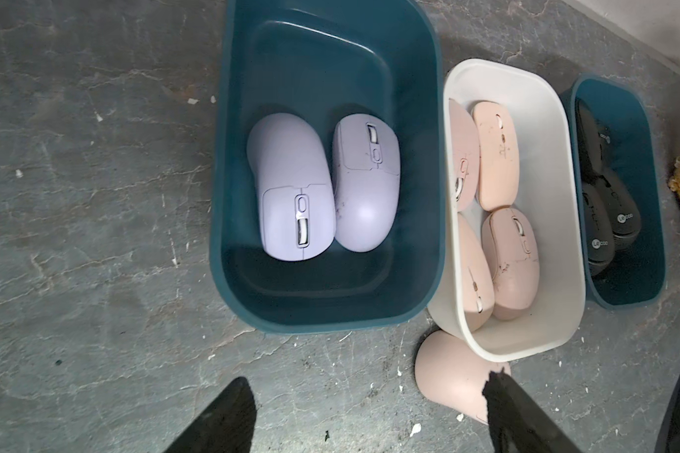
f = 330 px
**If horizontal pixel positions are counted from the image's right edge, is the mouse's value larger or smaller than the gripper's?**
Larger

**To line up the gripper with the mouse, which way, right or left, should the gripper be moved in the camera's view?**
Left

